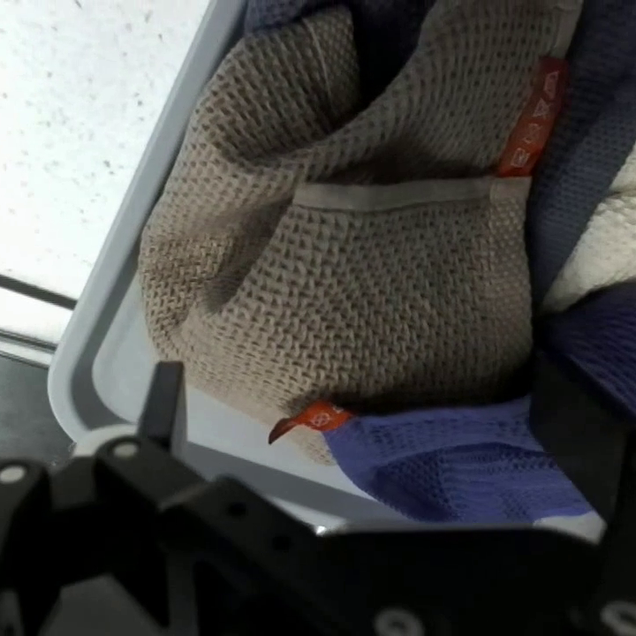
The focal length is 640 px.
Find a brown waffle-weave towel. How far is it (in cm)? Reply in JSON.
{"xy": [336, 290], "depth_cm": 21.8}
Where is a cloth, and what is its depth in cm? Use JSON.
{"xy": [454, 465], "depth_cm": 26.5}
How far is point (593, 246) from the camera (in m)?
0.259
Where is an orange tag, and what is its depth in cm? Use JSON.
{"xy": [528, 138], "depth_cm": 23.8}
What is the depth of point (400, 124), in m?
0.212
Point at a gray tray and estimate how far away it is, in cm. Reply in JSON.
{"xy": [104, 360], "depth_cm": 33.6}
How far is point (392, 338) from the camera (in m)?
0.232
